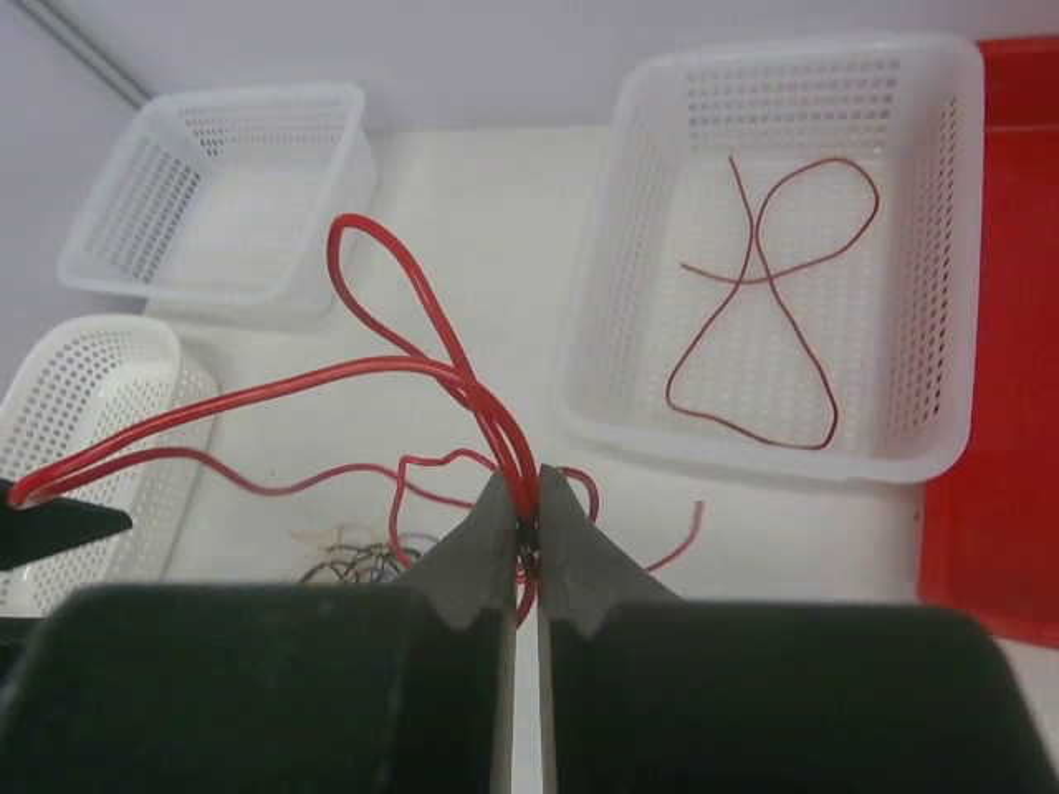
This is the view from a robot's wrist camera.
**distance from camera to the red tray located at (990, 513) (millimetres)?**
Approximately 449 millimetres.

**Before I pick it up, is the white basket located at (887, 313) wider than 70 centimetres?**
No.

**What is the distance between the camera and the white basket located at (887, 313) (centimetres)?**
Approximately 50.9 centimetres.

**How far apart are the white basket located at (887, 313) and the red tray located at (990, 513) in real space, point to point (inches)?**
Approximately 6.5 inches.

